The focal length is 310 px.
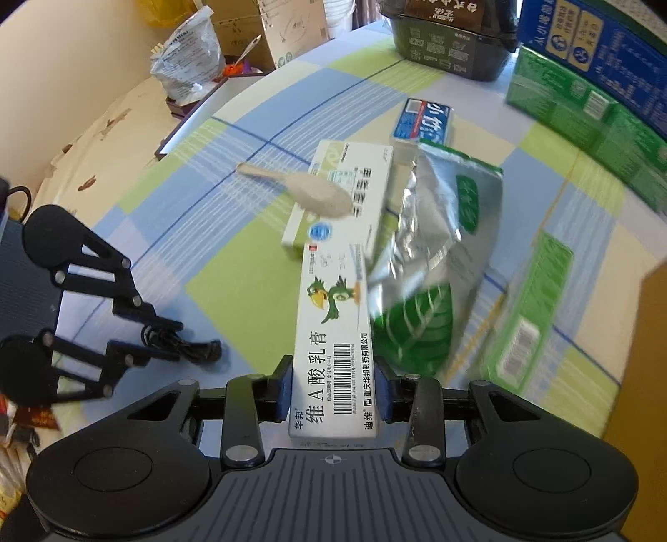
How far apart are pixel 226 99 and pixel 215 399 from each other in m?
0.919

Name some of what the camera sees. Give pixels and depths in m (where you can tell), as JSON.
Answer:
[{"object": "green box", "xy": [530, 308], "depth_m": 0.164}, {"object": "blue packet", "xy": [423, 123], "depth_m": 0.266}, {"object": "cable", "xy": [195, 350]}, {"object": "silver-green foil pouch", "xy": [433, 259], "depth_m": 0.197}, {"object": "green parrot", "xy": [335, 333], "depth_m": 0.138}, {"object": "dark box", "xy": [450, 37], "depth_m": 0.286}]

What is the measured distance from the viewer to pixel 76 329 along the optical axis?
0.255 meters

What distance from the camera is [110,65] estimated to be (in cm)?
88.5

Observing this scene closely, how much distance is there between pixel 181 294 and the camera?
258 millimetres

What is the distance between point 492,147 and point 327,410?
319mm

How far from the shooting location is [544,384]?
7.60 inches

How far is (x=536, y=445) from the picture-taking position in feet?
0.167

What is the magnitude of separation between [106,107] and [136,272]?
1466 millimetres

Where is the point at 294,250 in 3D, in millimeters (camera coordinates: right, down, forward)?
(-30, -30, 245)

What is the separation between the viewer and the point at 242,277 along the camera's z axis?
0.258 m

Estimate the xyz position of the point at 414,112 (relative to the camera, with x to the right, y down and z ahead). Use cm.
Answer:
(8.4, -18.0, 27.5)

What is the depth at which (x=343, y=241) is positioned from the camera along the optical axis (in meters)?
0.233

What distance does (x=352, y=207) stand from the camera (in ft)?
0.797

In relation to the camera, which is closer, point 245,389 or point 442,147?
point 245,389

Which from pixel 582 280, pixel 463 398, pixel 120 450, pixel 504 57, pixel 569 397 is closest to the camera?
pixel 120 450

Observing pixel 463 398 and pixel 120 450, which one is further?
pixel 463 398

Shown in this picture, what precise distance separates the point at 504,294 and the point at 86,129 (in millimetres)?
1728
